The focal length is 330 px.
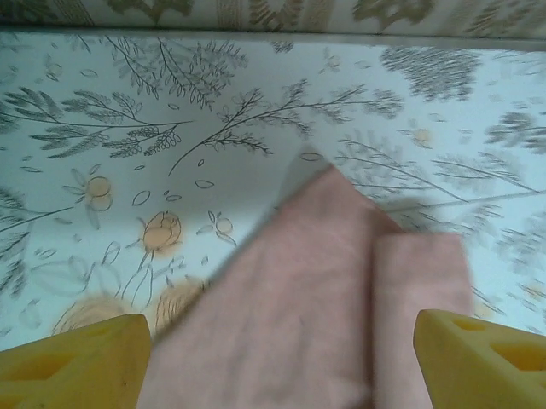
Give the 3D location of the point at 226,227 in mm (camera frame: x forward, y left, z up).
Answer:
(163, 24, -11)

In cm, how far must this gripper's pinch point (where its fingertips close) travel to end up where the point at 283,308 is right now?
6.7

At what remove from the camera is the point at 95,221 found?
0.16 meters

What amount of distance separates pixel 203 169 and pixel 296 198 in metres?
0.05

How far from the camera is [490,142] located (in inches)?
7.31

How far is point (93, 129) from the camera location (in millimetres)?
166

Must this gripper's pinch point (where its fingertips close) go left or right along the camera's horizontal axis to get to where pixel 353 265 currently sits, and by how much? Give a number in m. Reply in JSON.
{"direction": "right", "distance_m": 0.037}

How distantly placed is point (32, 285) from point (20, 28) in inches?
5.45

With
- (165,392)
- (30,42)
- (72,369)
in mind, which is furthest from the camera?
(30,42)

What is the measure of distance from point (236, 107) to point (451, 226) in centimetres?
13.0

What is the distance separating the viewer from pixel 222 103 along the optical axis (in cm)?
17.5

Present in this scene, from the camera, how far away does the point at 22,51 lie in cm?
17.0

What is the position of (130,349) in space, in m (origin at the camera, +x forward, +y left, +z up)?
(0.083, 0.037, -0.037)

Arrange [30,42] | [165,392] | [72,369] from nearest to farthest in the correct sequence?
[72,369]
[165,392]
[30,42]

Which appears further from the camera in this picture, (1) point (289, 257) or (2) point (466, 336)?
(1) point (289, 257)

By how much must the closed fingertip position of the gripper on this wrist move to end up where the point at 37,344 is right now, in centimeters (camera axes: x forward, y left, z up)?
(-2.1, 5.4, 0.4)

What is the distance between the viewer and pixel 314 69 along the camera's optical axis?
18.3cm

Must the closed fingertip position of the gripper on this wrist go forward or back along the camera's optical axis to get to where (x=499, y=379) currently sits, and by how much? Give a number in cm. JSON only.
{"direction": "back", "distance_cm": 3.4}

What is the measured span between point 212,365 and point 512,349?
0.12 m

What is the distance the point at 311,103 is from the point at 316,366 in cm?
13.3

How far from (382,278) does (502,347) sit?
91 millimetres

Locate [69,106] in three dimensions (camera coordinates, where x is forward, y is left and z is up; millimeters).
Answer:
(167, 105, 50)

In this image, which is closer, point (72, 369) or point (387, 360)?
point (72, 369)

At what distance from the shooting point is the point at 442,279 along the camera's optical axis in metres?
0.16

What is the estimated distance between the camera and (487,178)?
18.1 cm

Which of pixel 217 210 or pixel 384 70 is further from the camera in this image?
pixel 384 70

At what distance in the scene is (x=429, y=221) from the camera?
17.4 cm
